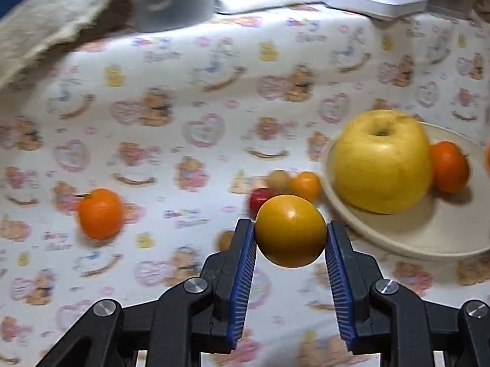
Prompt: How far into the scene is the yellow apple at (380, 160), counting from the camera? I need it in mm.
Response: Somewhere near 206 millimeters.

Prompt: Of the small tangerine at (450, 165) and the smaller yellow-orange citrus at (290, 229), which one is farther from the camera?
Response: The more distant is the small tangerine.

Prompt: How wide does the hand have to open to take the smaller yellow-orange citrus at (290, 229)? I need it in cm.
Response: Something like 2.8 centimeters.

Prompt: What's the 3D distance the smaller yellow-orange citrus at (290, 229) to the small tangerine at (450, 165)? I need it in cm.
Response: Approximately 19.3 centimeters.

